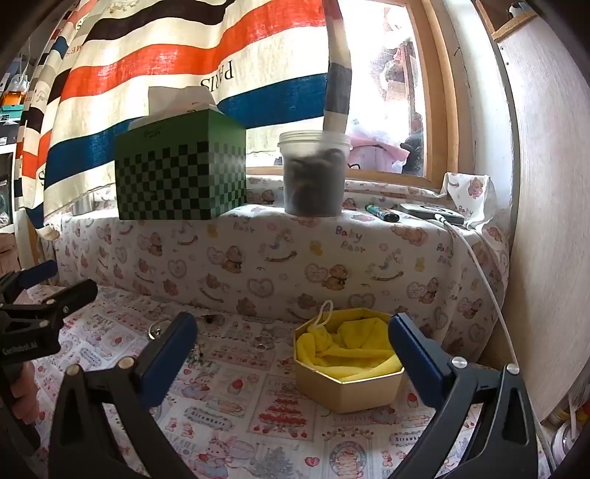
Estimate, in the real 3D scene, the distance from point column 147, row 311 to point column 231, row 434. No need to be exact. 24 centimeters.
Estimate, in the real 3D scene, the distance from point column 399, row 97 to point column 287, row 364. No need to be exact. 51 centimeters.
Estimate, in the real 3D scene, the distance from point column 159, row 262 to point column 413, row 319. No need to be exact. 38 centimeters.
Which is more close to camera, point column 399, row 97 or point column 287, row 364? Point column 287, row 364.
